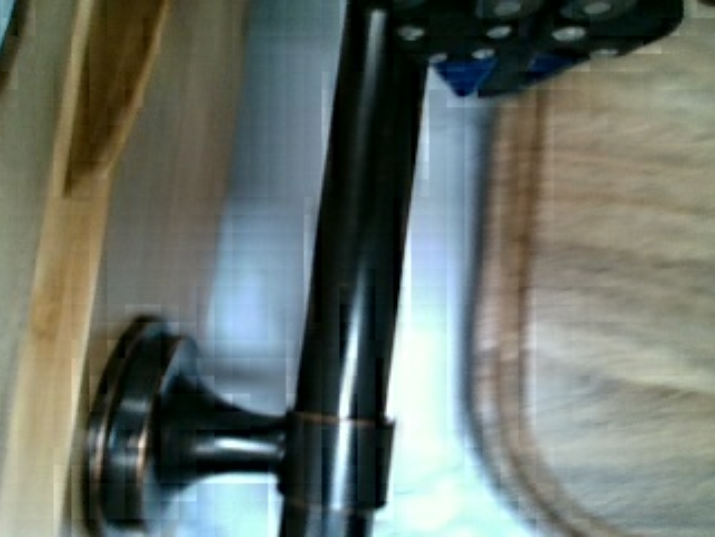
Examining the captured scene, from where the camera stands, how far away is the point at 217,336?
24.2 centimetres

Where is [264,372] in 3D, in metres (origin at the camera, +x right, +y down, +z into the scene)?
(-0.032, 0.036, 0.240)

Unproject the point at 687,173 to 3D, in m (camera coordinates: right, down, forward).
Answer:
(0.109, -0.032, 0.232)

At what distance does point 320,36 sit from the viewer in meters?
0.248

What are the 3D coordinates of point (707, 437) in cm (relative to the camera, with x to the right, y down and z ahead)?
(11.2, 5.4, 22.6)

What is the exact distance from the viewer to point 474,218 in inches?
9.57

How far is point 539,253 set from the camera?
22.9cm

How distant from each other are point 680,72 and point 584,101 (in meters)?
0.034

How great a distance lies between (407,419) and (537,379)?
1.79 inches

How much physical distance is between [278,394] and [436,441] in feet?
0.186

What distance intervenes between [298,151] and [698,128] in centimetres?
13.5

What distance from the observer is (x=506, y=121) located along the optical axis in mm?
233

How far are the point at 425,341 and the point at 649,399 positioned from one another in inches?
2.91

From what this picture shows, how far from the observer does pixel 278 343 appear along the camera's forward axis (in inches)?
9.50

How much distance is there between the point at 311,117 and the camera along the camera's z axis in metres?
0.246

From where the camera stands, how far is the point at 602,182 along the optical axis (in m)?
0.232

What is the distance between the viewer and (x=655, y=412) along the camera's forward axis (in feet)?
0.744

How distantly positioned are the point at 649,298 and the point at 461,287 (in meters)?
0.061
